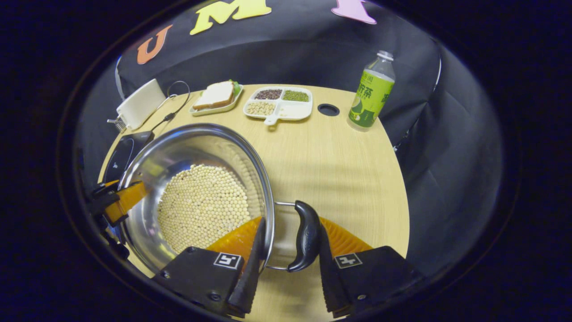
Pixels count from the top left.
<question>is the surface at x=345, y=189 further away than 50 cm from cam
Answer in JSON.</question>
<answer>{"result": false}</answer>
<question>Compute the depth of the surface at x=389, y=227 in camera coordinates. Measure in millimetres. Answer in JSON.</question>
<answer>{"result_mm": 160}</answer>
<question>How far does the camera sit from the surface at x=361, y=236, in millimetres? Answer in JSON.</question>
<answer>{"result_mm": 159}</answer>
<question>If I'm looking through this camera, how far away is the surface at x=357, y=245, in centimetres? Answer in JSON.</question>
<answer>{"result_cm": 7.8}</answer>
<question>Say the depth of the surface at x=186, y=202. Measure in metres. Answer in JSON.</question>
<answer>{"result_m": 0.187}</answer>
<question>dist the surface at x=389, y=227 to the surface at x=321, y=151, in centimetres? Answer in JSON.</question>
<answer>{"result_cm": 18.8}</answer>
